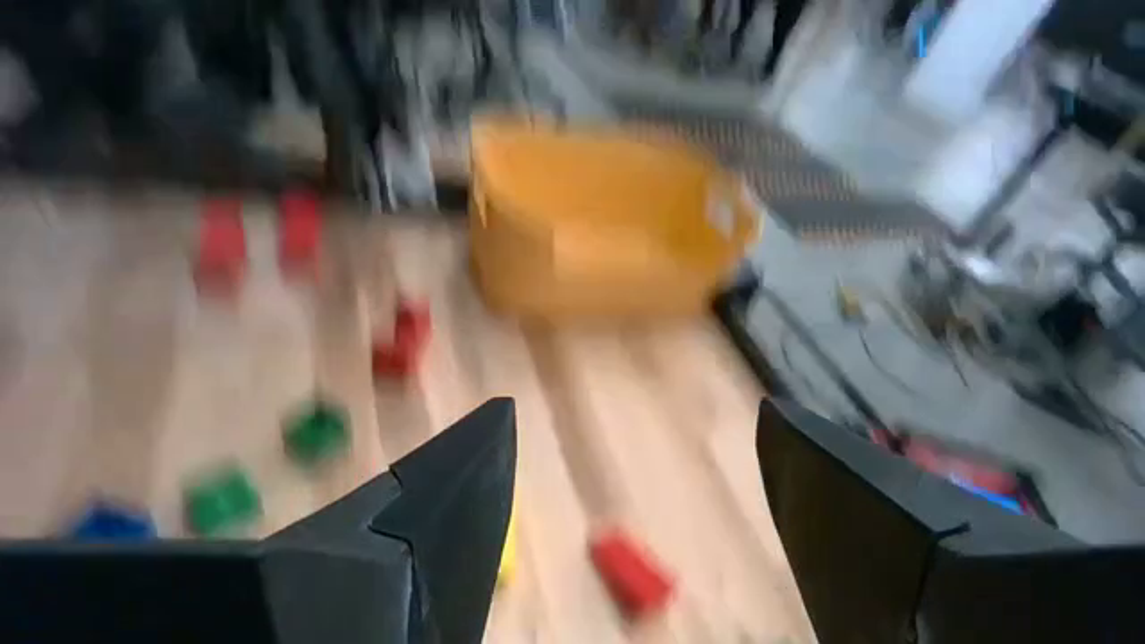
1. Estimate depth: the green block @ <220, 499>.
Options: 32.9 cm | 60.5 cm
32.9 cm
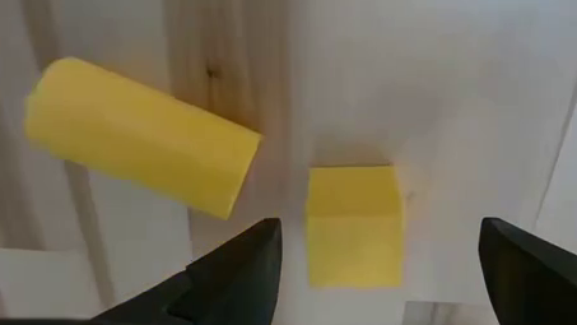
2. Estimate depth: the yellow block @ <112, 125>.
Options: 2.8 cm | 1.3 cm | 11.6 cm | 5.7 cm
11.6 cm
